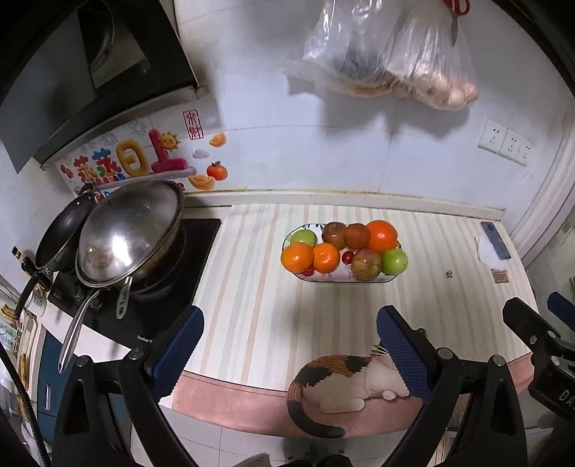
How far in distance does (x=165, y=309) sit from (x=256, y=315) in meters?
0.215

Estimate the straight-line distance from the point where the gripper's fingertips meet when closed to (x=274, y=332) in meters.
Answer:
0.302

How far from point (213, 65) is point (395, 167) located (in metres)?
0.497

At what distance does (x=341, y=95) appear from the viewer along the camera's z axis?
372 mm

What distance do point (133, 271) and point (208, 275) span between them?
0.634ft

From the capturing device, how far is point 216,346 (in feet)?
1.255

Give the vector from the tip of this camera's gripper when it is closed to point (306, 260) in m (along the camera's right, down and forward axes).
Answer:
(0.034, -0.002, 0.293)

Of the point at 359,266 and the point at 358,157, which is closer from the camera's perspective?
the point at 359,266

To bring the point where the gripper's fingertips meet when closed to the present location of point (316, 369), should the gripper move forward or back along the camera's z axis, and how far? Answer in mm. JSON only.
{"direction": "forward", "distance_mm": 217}

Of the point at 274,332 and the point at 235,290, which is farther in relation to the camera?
the point at 235,290

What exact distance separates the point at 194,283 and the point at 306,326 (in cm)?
27.0

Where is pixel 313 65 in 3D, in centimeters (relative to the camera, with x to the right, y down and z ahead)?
(3.4, -25.2, 23.4)

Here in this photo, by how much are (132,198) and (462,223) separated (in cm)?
91.3

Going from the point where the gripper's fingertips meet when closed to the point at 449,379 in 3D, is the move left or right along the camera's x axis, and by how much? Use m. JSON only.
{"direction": "right", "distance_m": 0.056}

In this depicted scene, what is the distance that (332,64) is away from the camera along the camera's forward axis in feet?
0.750

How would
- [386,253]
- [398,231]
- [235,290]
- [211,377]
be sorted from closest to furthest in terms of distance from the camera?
[211,377]
[386,253]
[235,290]
[398,231]

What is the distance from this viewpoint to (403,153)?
1.504 feet

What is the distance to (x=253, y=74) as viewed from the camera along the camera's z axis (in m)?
0.347

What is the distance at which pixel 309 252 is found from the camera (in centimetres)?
43.2

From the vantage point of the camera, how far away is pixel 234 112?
0.421 meters

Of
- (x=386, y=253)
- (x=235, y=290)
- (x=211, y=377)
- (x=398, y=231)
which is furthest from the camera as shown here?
(x=398, y=231)

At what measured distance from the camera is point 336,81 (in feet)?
1.024

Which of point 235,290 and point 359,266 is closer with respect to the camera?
point 359,266

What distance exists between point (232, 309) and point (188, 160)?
0.411 meters

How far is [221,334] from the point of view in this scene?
399 mm

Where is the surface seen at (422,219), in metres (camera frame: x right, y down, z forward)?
(0.390, -0.071, 0.556)

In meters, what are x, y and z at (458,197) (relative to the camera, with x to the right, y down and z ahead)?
(0.529, -0.145, 0.525)
